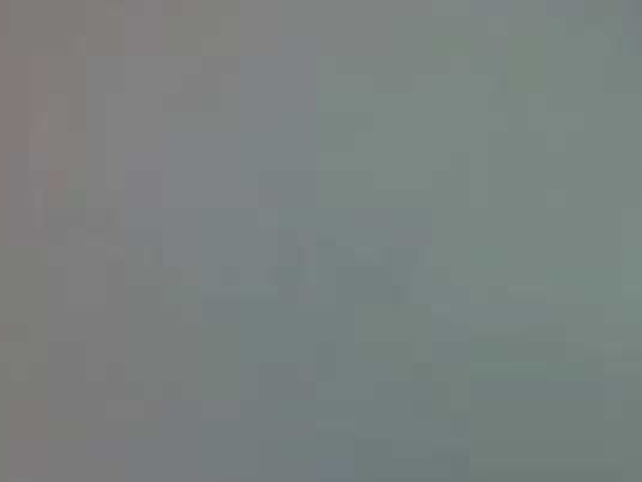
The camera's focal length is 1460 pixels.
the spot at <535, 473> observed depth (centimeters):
19.4
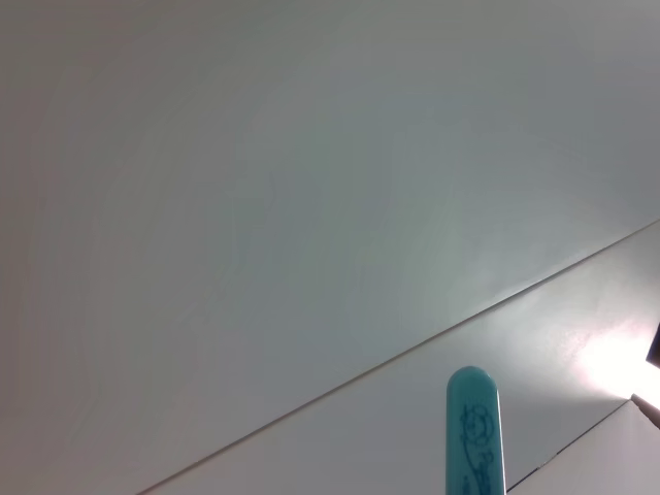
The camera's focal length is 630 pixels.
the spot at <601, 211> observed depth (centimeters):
74.7
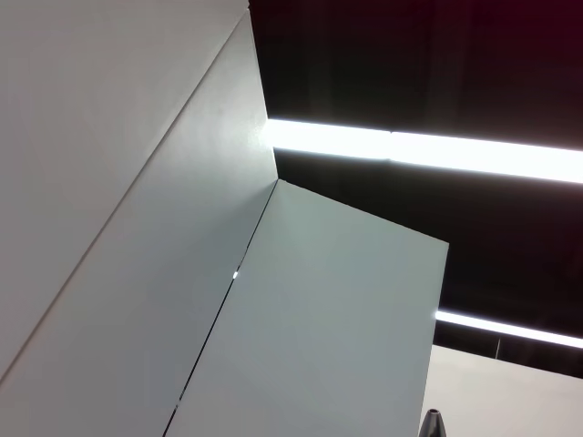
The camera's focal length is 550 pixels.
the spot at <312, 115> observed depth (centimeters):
379.5
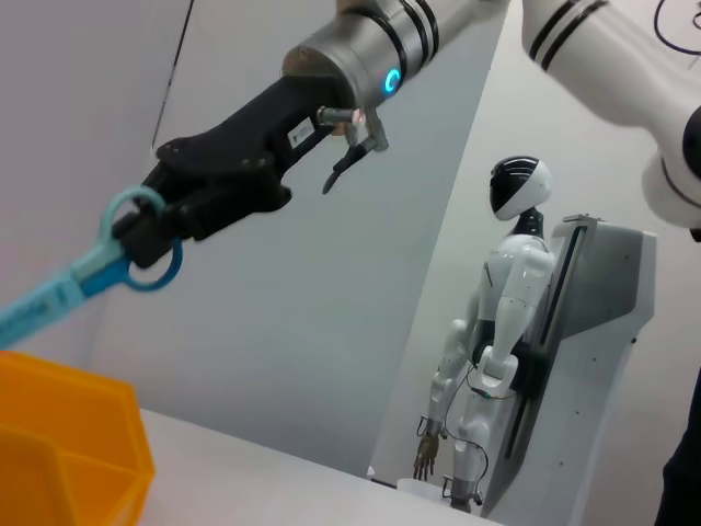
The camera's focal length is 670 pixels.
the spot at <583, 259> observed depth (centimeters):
204.1
